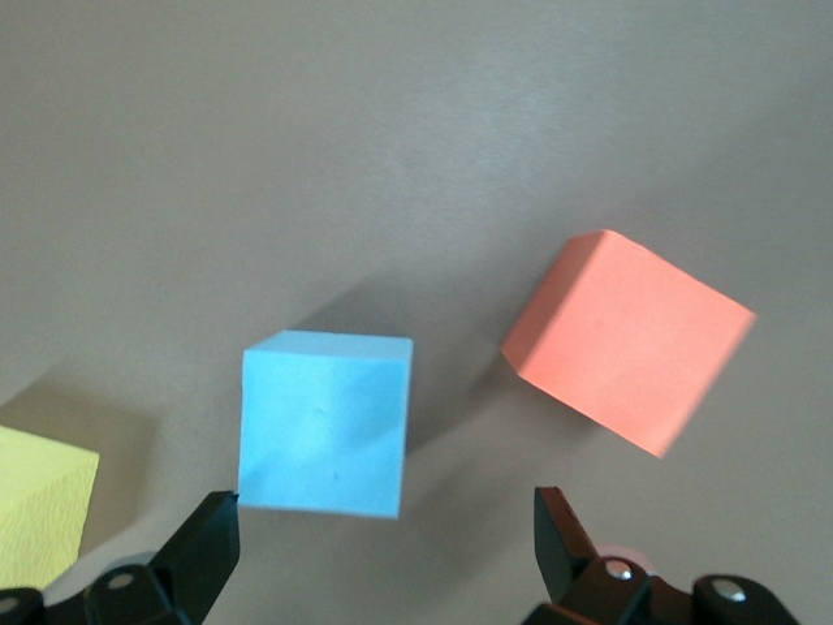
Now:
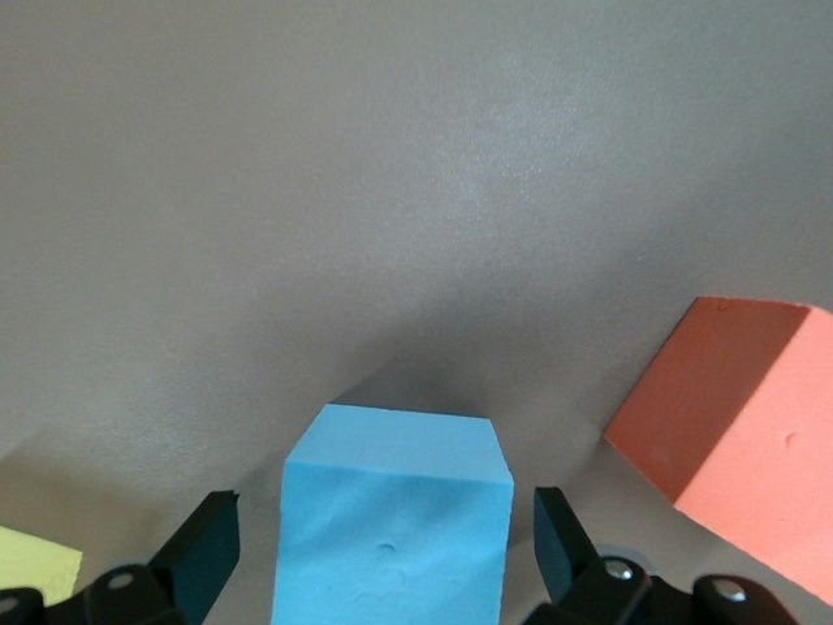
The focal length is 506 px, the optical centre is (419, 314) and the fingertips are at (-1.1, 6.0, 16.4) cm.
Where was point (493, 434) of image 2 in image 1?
[412, 346]
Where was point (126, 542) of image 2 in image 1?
[133, 445]
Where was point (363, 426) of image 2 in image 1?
[310, 340]
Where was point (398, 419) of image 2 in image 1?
[337, 337]
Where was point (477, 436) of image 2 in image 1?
[395, 344]
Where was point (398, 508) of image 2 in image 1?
[326, 383]
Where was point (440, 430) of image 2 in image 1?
[370, 344]
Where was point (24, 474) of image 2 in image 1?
[51, 394]
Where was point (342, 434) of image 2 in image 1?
[292, 341]
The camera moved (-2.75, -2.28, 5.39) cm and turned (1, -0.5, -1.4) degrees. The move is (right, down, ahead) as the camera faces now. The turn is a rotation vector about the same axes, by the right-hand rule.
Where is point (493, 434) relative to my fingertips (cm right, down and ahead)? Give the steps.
Match in image 1: (412, 346)
Lens distortion: small
With the camera's turn undone = (412, 346) rotated by (-1, 0.5, 1.4) degrees = (416, 355)
Parallax in y = 355 − 434 = -79 px
Pixels from centre = 355 − 314 = 41 px
Depth = (focal length × move down − pixels from centre × move ahead) ÷ parallax = (506 × (-2.28) − 41 × 5.39) ÷ (-79) = (-1153.68 − 220.99) ÷ (-79) = -1374.67 ÷ (-79) = 17.4 cm
Right of the camera = (x − centre x) × depth ÷ focal length = (493 − 419) × 17.4 ÷ 506 = 2.5 cm
Down from the camera = (y − centre y) × depth ÷ focal length = (434 − 314) × 17.4 ÷ 506 = 4.1 cm
From the fingertips = (right, down, depth) − fingertips = (2.5, 4.1, 17.4) − (-1.1, 6.0, 16.4) = (3.6, -1.9, 1.0) cm
Between the fingers? maybe
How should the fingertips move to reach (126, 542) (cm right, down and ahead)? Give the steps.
Match in image 1: (133, 445)
Lens distortion: small
With the camera's turn undone = (133, 445) rotated by (-1, 0.5, 1.4) degrees = (134, 447)
Parallax in y = 447 − 542 = -95 px
Pixels from centre = 447 − 314 = 133 px
Depth = (focal length × move down − pixels from centre × move ahead) ÷ parallax = (506 × (-2.28) − 133 × 5.39) ÷ (-95) = (-1153.68 − 716.87) ÷ (-95) = -1870.55 ÷ (-95) = 19.7 cm
Right of the camera ≈ -11.6 cm
Down from the camera ≈ 9.0 cm
From the fingertips = (right, down, depth) − fingertips = (-11.6, 9.0, 19.7) − (-1.1, 6.0, 16.4) = (-10.5, 3.0, 3.3) cm
Between the fingers? no
